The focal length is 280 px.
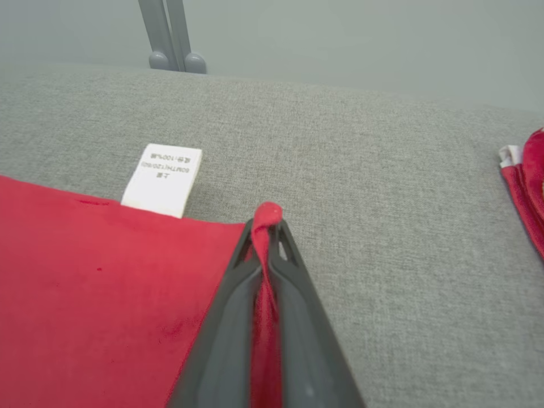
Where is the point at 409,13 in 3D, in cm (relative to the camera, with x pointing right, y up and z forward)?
(20.9, 28.9, 42.8)

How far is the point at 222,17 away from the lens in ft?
1.511

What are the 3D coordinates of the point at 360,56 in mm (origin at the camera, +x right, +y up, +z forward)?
(151, 253, 485)

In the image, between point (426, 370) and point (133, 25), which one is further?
point (133, 25)

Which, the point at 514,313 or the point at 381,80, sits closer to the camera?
the point at 514,313

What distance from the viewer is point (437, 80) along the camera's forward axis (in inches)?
19.84

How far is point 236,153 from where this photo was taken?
17.2 centimetres

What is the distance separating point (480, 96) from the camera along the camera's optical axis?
514 mm

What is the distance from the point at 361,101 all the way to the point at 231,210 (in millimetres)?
147

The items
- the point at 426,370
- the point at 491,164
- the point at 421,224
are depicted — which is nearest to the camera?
the point at 426,370

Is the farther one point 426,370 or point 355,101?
point 355,101

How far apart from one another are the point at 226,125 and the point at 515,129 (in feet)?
0.714

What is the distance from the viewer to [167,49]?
1.682 feet

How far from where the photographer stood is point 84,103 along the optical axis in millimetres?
192

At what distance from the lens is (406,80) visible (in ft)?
1.671

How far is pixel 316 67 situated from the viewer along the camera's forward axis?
20.07 inches

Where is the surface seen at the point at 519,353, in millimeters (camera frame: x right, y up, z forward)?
(102, -62, 117)

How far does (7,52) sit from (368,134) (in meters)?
0.766

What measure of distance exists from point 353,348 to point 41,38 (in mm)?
744

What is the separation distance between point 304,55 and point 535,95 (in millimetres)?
414

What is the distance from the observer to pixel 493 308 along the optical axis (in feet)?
0.421

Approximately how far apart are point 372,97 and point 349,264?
0.510 ft

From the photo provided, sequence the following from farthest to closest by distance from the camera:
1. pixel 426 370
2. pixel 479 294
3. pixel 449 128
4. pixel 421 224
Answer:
pixel 449 128, pixel 421 224, pixel 479 294, pixel 426 370
